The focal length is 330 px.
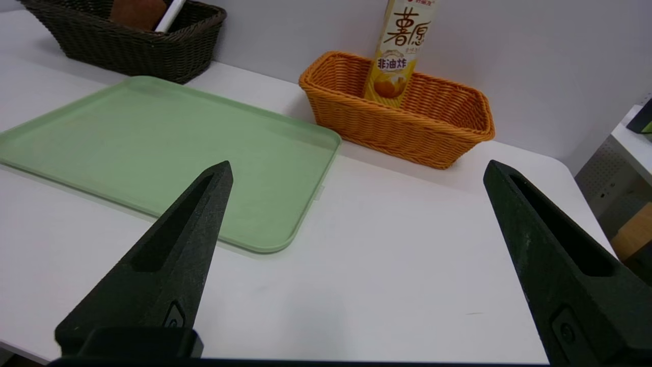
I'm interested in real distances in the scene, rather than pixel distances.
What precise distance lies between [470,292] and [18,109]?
64.0 centimetres

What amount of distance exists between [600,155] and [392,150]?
27.24 inches

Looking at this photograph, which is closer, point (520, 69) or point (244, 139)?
point (244, 139)

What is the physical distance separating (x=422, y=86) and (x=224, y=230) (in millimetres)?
433

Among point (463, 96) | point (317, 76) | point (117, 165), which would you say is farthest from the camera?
point (463, 96)

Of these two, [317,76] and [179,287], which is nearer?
[179,287]

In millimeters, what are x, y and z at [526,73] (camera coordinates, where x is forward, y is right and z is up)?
(553, 334, 189)

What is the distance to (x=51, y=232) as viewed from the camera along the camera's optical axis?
322mm

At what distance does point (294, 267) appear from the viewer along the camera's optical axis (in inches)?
13.21

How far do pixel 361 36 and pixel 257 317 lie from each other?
0.505 m

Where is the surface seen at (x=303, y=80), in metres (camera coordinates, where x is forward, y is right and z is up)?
(0.482, -0.037, 0.153)

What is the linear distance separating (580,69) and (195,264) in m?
0.657

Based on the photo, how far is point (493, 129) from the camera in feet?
1.519

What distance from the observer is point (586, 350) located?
68mm

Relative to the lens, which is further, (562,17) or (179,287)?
(562,17)

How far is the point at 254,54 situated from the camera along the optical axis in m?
0.673

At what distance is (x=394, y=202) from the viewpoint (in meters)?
0.442

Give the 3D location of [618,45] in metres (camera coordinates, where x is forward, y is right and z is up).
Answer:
(0.496, 0.437, 0.212)

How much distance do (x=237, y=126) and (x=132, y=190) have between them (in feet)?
0.621

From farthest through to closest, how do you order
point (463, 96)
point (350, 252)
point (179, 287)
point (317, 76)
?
1. point (463, 96)
2. point (317, 76)
3. point (350, 252)
4. point (179, 287)

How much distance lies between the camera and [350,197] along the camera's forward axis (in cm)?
43.5

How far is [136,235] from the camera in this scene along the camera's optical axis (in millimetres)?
335

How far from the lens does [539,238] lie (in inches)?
3.36
